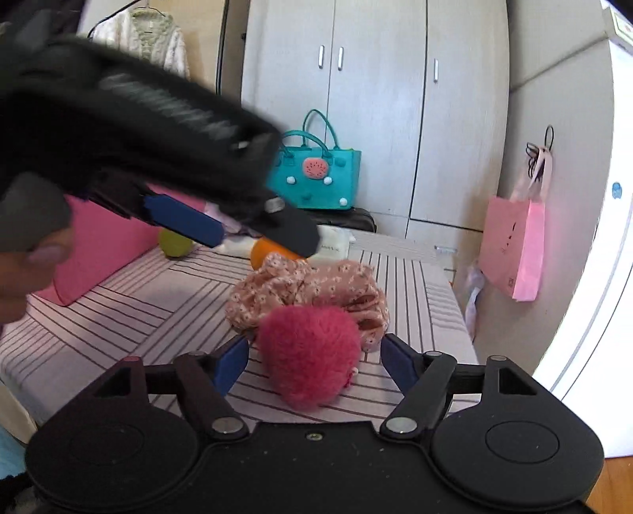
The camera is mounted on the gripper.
[request] Is pixel (116,216) or pixel (254,401) the nearer one?
[reply] Pixel (254,401)
[request] Is pixel (107,237) or pixel (423,158) the nearer one?
[reply] Pixel (107,237)
[request] Is pixel (341,142) or pixel (385,455) the nearer one?
[reply] Pixel (385,455)
[request] What's the distance to pixel (492,324) from the camera position in m?
[reply] Around 0.874 metres
[request] How far is pixel (423,158) located from pixel (492,324) in m?
[reply] Around 0.640 metres
[request] Judging from the image, how far is pixel (341,142) from pixel (107,237) in m?
[reply] Around 0.945 metres
[request] What's the spatial distance between pixel (116,216) and pixel (254,401) in m?
[reply] Around 0.226 metres
